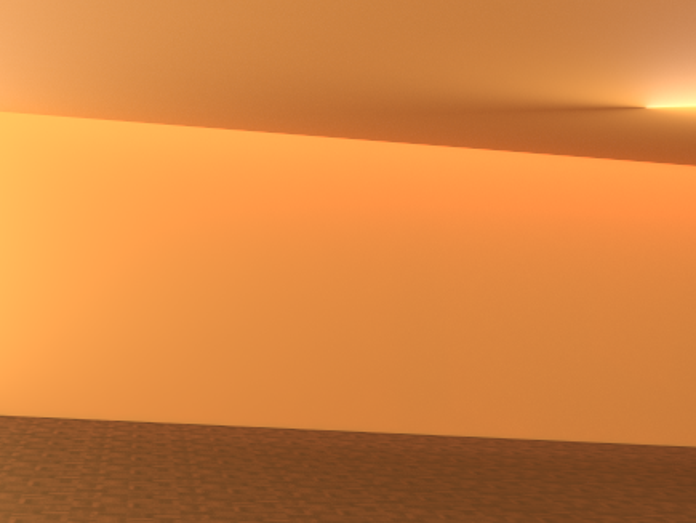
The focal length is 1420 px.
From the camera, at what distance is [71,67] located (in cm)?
566

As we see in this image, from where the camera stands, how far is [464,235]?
28.2ft

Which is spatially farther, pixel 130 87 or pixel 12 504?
pixel 130 87

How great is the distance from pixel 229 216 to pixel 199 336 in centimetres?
73

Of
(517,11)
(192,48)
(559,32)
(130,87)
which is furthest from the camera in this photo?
(130,87)

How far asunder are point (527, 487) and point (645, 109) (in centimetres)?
198

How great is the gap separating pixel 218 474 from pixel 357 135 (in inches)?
86.5

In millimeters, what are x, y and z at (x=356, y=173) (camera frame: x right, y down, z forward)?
(49, -526, 8515)

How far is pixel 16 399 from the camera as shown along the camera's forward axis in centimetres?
824

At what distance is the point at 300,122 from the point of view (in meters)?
7.29

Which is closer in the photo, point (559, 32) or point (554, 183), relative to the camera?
point (559, 32)

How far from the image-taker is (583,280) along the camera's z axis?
28.6 ft

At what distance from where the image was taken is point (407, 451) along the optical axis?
305 inches

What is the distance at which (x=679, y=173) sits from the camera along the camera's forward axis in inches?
346

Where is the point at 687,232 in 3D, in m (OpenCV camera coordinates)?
(2.11, -0.18, 8.81)

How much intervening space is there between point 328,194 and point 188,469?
240cm

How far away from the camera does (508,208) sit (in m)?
8.64

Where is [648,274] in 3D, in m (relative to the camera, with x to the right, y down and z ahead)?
(1.87, 0.08, 8.77)

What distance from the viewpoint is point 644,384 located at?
8.78m

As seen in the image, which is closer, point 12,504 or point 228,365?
point 12,504

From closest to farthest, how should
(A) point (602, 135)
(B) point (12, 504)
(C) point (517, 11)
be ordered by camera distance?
(C) point (517, 11) < (B) point (12, 504) < (A) point (602, 135)

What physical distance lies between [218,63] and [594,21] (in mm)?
1780

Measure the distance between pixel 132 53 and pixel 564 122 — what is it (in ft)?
7.25
